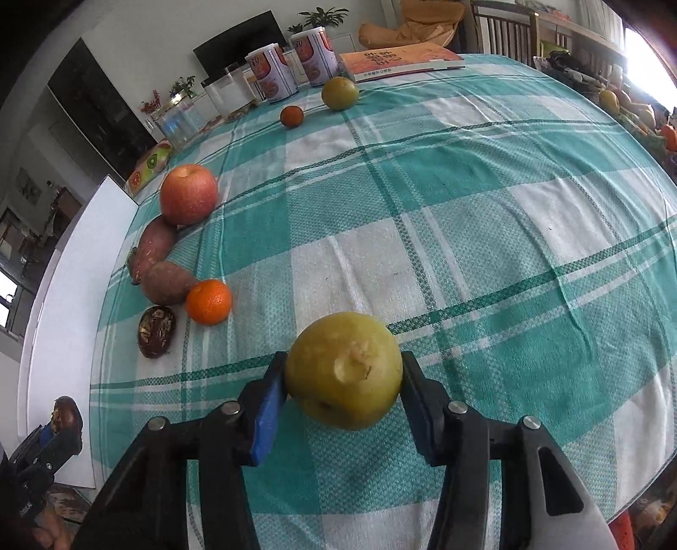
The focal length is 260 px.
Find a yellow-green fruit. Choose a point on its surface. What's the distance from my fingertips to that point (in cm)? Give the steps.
Where the fingertips would meet: pixel (344, 362), depth: about 12.9 cm
Yellow-green fruit: pixel (344, 370), depth: about 8.9 cm
Ahead = object depth - fingertip depth = 8.9 - 12.9 = -4.0 cm
Right of the fingertips: about 0.0 cm
Down from the fingertips: about -0.8 cm
Straight-line distance = sqrt(ahead^2 + right^2 + down^2) = sqrt((-4.0)^2 + 0.0^2 + (-0.8)^2) = 4.1 cm
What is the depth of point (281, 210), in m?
0.21
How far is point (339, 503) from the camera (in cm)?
9.9
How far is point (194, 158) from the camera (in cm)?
36.5
